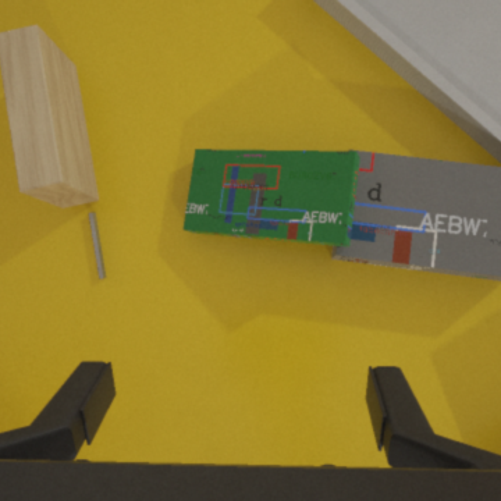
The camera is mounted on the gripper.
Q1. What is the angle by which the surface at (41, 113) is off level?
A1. ~0°.

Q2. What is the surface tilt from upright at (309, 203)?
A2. ~72°.

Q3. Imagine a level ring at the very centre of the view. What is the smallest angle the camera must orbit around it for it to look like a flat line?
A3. ~82°.

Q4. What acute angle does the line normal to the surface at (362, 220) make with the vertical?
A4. ~0°.

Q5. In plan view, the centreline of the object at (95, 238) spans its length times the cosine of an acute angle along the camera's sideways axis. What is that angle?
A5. ~79°.

